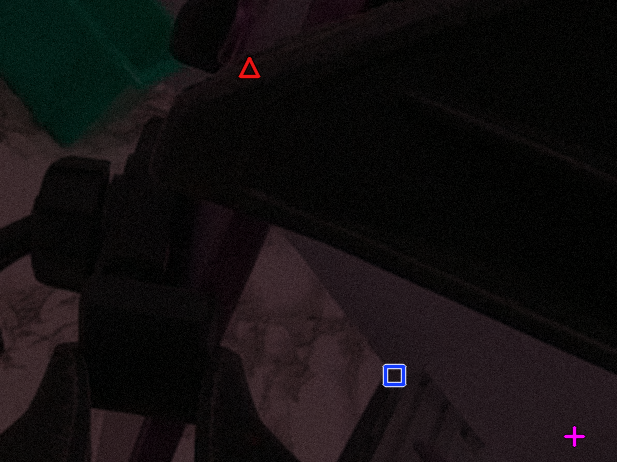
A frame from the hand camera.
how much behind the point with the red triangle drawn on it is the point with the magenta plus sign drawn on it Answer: about 637 millimeters
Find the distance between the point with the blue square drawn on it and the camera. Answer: about 755 millimeters
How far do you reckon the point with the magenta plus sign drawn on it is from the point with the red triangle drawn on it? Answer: about 712 millimeters
